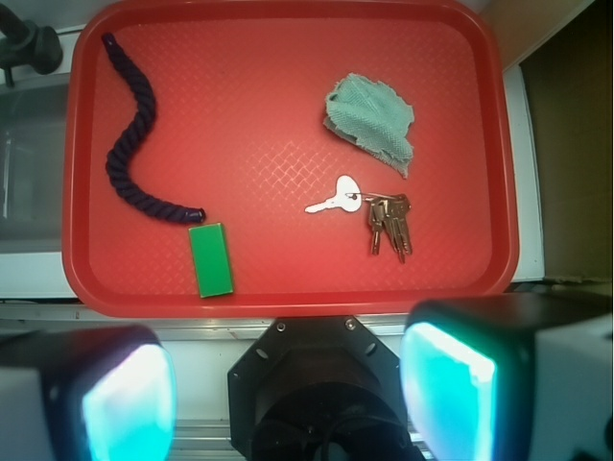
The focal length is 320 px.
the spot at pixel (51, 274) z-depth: 29.2 centimetres
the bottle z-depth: not in frame
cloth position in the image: (372, 120)
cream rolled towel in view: no
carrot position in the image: can't see any carrot
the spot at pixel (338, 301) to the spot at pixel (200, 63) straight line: 26.1 centimetres
